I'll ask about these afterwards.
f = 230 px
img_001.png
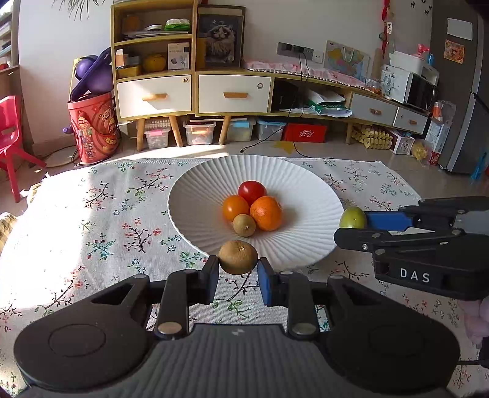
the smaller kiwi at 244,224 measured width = 0.03 m
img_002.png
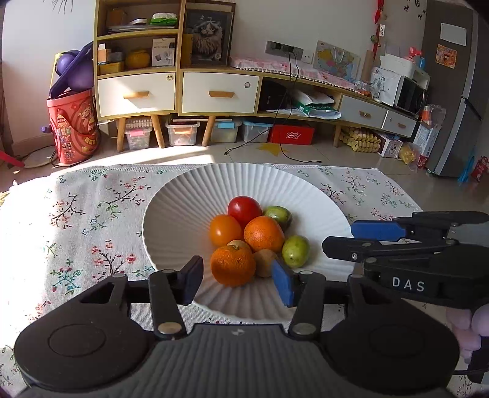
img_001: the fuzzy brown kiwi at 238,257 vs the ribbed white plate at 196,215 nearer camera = the fuzzy brown kiwi
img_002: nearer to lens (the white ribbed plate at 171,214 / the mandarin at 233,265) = the mandarin
